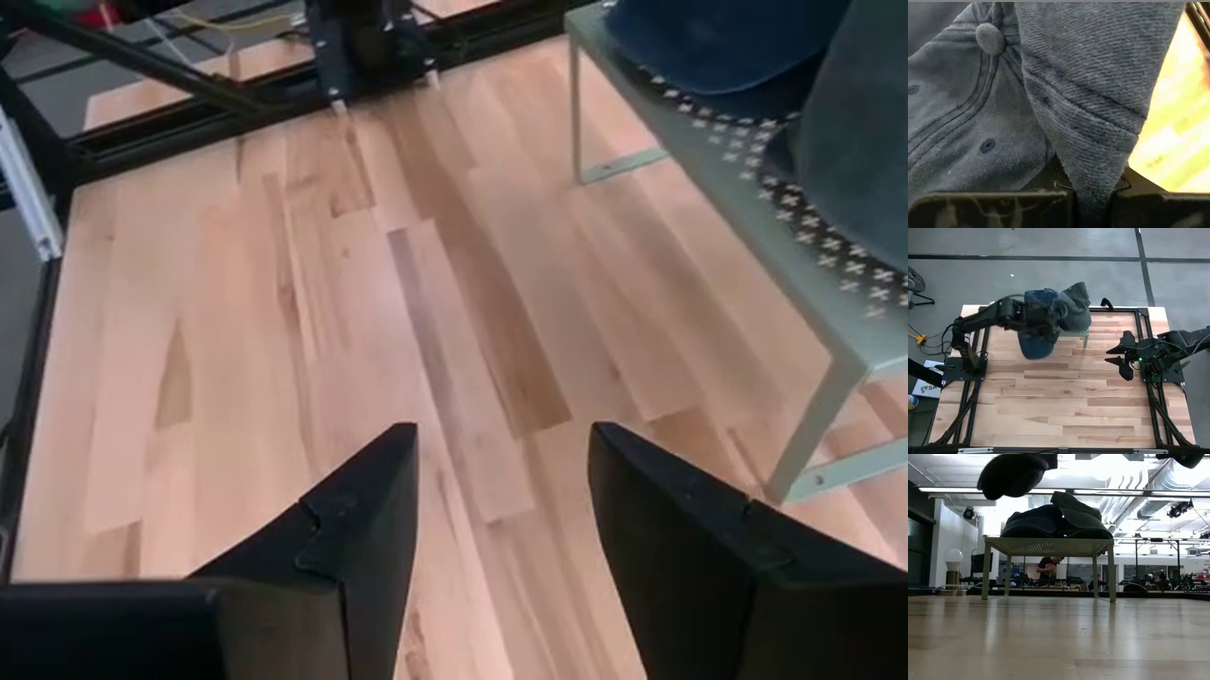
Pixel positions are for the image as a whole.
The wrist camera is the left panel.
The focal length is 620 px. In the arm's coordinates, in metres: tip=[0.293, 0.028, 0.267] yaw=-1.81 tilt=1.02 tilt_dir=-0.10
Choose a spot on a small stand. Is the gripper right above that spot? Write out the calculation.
Small stand: pixel (784, 226)
Going straight down, the gripper lands at: (591, 677)
Gap right in the image: about 0.119 m
Gap up in the image: about 0.165 m
Image right, in the arm's axes = (cos(yaw), sin(yaw)) = (cos(-1.81), sin(-1.81)) = (-0.237, -0.972)
Image up, in the arm's axes = (-sin(yaw), cos(yaw)) = (0.972, -0.237)
Move = gap right * image right + gap up * image up = 0.119 * (-0.237, -0.972) + 0.165 * (0.972, -0.237) = (0.132, -0.155) m
Target = tip + move = (0.293, 0.028) + (0.132, -0.155) = (0.425, -0.127) m
Distance to move = sqrt(0.132^2 + (-0.155)^2) = 0.204 m
Lined up (within 0.02 m)? 0.204 >= 0.02, so no
